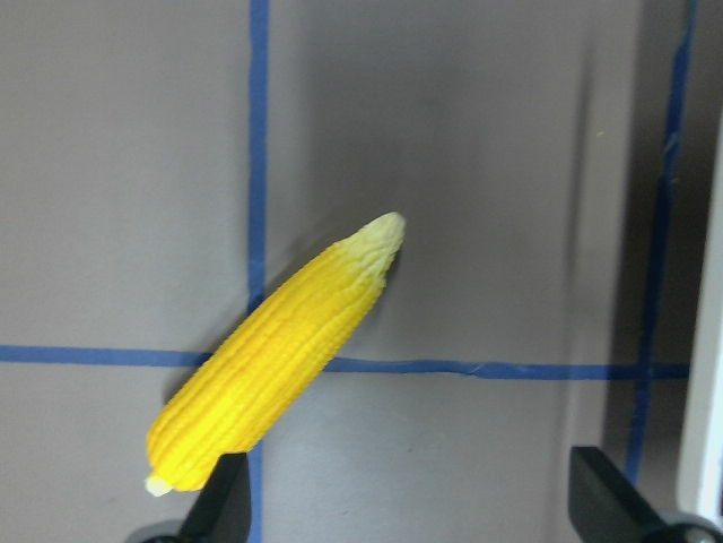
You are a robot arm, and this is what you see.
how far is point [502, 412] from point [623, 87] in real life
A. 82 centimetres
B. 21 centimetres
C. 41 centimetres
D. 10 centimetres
B
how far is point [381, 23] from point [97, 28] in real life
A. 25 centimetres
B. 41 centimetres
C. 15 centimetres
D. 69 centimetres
C
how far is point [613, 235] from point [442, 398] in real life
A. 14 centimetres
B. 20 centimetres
A
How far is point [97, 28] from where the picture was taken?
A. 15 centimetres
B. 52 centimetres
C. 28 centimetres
C
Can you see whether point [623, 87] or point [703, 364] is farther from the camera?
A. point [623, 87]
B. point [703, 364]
A
